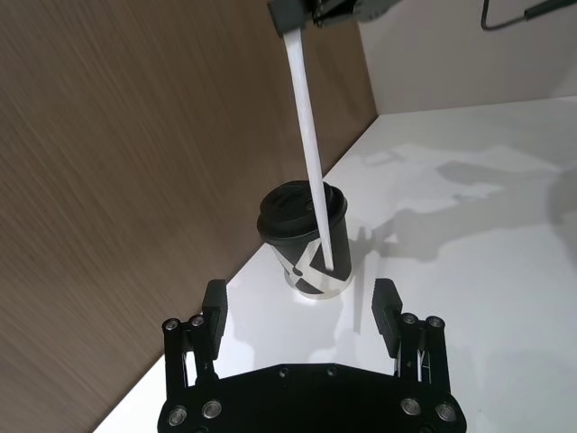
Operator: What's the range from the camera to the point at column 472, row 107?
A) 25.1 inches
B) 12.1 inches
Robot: A
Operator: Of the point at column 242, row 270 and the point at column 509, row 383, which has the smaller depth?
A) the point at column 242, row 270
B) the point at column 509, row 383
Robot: B
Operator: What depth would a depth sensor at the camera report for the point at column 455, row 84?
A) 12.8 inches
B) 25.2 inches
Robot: B
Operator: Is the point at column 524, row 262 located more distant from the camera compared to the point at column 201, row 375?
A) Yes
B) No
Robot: A
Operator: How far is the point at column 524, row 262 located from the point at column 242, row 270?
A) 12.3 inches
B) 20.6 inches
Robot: A
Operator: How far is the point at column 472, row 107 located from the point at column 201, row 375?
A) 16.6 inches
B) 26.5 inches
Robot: B
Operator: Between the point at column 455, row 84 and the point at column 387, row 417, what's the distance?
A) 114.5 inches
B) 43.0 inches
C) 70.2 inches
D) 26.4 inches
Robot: D
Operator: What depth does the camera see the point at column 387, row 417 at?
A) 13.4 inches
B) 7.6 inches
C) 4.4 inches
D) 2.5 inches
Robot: C
